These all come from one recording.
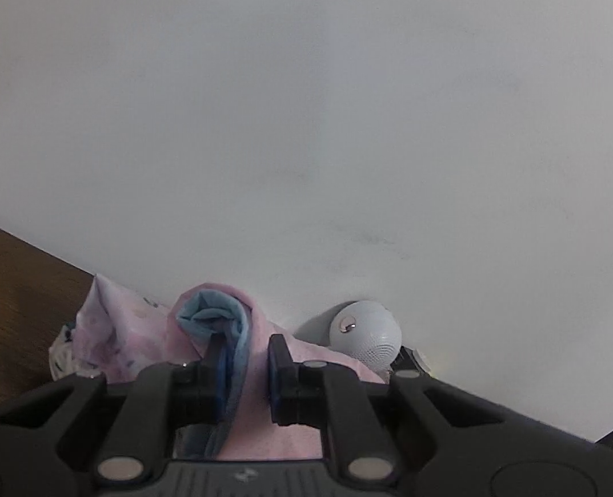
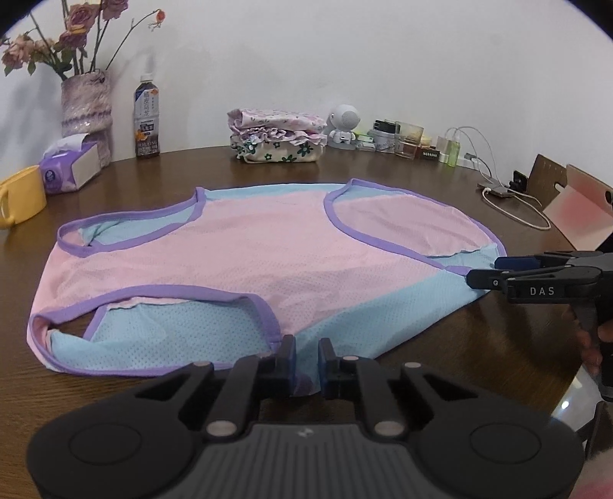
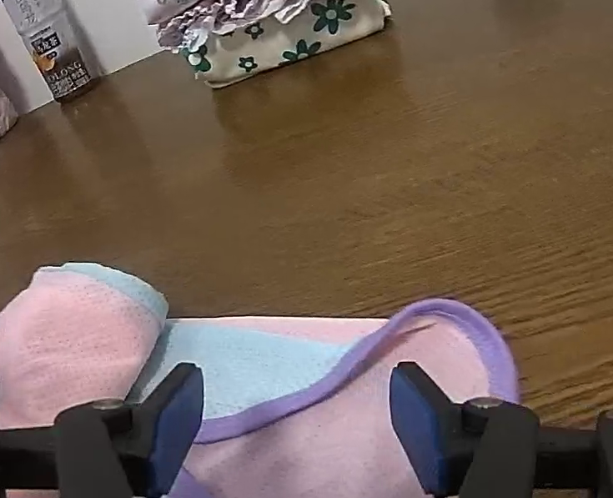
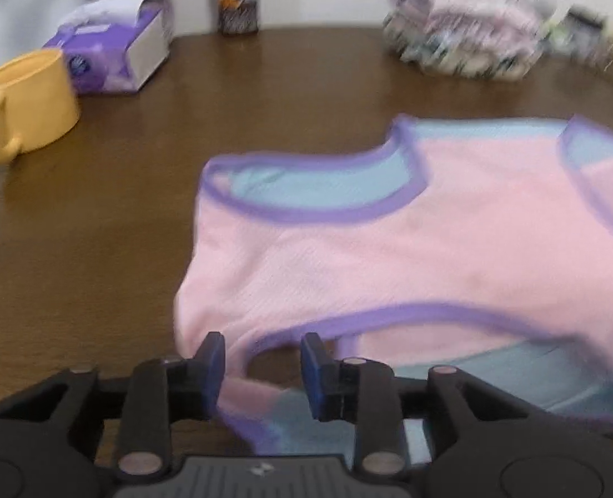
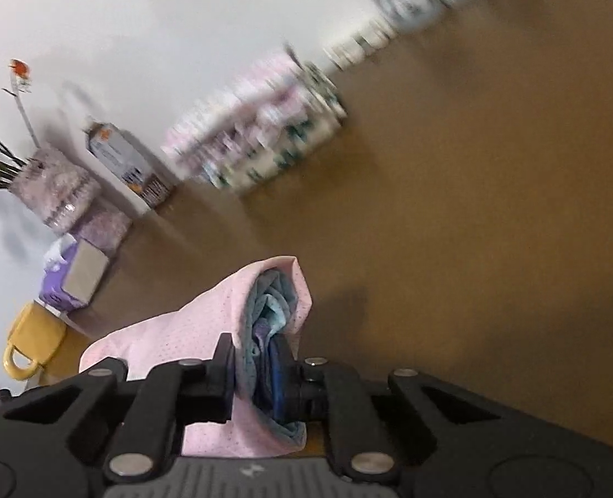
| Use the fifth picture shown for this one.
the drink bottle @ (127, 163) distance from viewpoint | 64.9 centimetres |
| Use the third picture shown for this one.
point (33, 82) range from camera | 73.7 centimetres |
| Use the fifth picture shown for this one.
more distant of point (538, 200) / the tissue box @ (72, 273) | The tissue box @ (72, 273) |
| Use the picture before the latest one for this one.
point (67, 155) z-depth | 32.0 centimetres |
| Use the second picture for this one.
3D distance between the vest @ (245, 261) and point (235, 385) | 17.4 centimetres |
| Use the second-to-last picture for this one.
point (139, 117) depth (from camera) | 36.4 centimetres |
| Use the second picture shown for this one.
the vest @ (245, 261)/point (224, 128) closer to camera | The vest @ (245, 261) |
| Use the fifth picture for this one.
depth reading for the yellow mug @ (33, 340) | 56.2 centimetres |
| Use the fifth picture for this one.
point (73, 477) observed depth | 4.7 centimetres |
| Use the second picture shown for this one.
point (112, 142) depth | 53.7 centimetres |
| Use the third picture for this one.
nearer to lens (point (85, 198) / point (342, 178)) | Point (342, 178) |
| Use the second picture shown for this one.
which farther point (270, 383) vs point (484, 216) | Point (484, 216) |
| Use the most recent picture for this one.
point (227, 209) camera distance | 48.9 centimetres |
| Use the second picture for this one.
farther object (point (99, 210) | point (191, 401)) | Point (99, 210) |
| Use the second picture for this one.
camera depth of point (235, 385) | 8.1 centimetres |
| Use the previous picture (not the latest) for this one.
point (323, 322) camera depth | 20.6 centimetres |
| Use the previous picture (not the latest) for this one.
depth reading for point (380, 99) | 39.7 centimetres |
